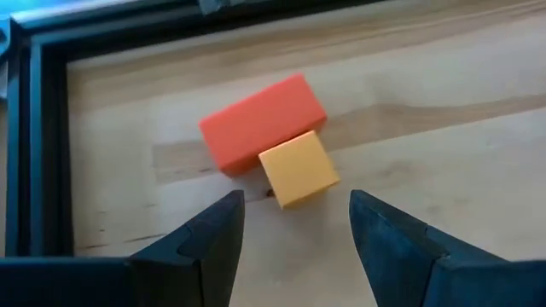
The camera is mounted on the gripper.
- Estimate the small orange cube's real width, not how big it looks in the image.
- 31 mm
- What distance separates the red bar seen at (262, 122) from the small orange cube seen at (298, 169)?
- 30 mm
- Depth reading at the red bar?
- 142 mm
